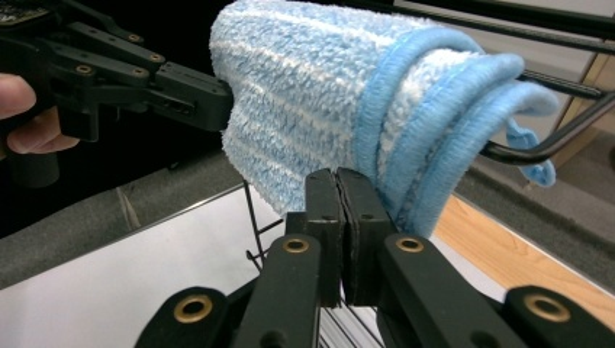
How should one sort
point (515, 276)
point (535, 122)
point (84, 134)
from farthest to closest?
point (535, 122) → point (515, 276) → point (84, 134)

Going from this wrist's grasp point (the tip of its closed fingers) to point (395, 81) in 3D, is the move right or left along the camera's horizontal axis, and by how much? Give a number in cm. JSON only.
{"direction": "right", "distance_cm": 2.0}

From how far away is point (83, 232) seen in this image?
1.248 meters

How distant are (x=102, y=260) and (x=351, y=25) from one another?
403 mm

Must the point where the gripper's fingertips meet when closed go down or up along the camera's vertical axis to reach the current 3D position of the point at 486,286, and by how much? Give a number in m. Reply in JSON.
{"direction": "down", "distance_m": 0.114}

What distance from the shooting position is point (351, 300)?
8.1cm

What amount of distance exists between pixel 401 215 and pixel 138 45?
0.173 m

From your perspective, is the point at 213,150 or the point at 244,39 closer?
the point at 244,39

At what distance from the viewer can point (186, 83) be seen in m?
0.154

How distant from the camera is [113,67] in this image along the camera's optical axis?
14.4 centimetres

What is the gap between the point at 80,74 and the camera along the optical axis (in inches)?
5.20

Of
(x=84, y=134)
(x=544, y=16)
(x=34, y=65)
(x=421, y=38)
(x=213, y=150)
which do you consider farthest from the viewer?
(x=213, y=150)

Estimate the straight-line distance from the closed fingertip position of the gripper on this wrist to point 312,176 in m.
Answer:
0.016

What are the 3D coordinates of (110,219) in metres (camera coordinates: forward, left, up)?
(1.291, 0.807, -0.189)

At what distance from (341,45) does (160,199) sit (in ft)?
4.652

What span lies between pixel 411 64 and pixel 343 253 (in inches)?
2.52

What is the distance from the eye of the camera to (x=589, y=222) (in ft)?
3.750

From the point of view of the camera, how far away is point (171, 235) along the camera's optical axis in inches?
16.03

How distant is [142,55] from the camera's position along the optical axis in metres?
0.166

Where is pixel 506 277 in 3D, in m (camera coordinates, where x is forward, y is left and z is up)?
(0.359, -0.230, -0.119)

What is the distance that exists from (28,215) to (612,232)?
2.124 m

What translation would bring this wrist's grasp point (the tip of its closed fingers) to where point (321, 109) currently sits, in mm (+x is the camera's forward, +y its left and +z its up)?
(9, 3, 31)

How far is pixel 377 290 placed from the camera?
3.11 inches

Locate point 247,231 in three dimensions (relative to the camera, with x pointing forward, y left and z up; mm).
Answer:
(409, 77, -75)

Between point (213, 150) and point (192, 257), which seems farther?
point (213, 150)

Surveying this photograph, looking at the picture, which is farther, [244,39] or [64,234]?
[64,234]
